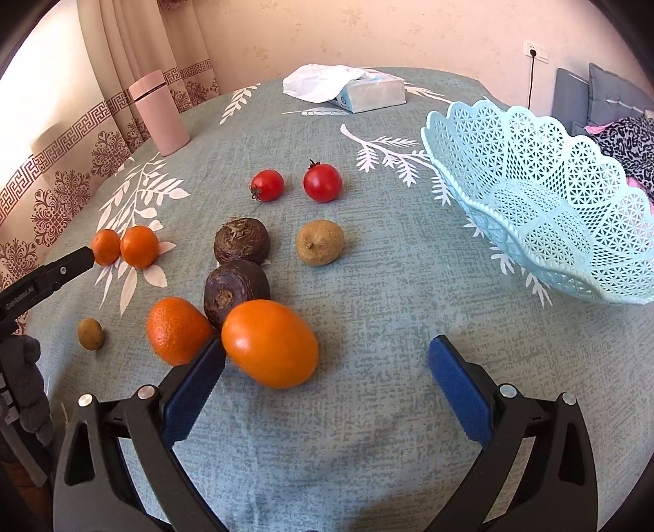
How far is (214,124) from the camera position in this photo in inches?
15.04

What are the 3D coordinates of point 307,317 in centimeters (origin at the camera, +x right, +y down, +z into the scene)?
(-0.9, 2.6, 13.3)

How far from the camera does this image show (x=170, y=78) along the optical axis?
1.644 feet

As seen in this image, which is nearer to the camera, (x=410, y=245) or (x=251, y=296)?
(x=251, y=296)

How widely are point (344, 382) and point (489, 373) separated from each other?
0.236ft

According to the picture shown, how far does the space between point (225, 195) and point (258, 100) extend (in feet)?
1.02

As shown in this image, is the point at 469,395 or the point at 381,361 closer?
the point at 469,395

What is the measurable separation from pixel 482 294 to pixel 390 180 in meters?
0.12

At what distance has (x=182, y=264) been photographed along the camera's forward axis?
0.18 meters

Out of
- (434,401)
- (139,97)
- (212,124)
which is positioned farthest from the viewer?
(212,124)

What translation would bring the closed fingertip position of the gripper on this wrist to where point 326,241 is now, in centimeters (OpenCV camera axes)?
(0.0, -5.2, 0.9)

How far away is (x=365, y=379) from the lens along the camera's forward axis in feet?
0.35

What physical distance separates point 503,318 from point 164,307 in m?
0.18

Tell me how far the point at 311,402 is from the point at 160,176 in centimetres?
35.5

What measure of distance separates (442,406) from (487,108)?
0.24 m

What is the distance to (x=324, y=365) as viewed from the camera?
0.377 feet

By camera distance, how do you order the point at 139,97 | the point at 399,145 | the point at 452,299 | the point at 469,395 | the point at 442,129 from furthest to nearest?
the point at 139,97, the point at 399,145, the point at 442,129, the point at 452,299, the point at 469,395

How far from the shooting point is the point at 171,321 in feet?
0.34

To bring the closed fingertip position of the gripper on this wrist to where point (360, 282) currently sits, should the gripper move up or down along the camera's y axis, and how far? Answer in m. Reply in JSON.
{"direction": "up", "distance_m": 0.029}

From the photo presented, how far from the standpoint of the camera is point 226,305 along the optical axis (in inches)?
4.94

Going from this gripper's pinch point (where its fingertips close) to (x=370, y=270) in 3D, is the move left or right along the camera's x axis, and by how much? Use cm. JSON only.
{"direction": "right", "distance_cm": 2.6}

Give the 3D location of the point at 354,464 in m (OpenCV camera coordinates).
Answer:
(0.012, 0.081, 0.081)

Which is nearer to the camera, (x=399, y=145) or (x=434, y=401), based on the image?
(x=434, y=401)

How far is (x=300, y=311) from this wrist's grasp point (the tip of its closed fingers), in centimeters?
2.1

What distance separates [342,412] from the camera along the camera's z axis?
9.7cm

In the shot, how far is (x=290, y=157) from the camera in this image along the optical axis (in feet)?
0.80

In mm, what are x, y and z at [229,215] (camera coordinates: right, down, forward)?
(-81, -46, 201)
